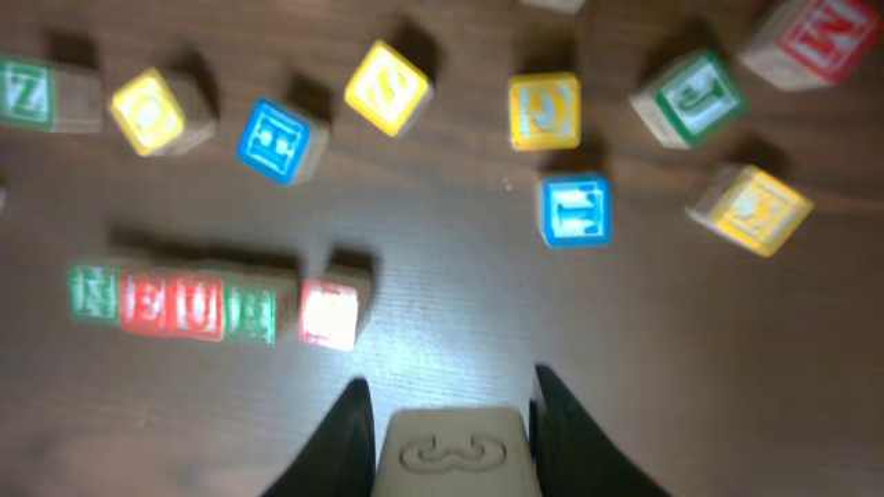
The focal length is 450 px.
**Suppose each object is pasted where the other one was. Is the block seen at (388, 94) now to the left or right of the yellow-faced cube seen at (544, 94)?**
right

**To make the block seen at (388, 94) bump the wooden cube seen at (160, 111) by a sideways shove, should the shove go leftward or rightward, as the camera sees it?**
leftward

**Using top-left origin pixel coordinates, which of the blue cube seen at (572, 195) or the wooden cube seen at (160, 111) has the maximum vertical coordinate?**
the blue cube

**If the wooden cube seen at (160, 111) were shoved to the left across the picture, would it head toward the edge or the middle?**
the edge

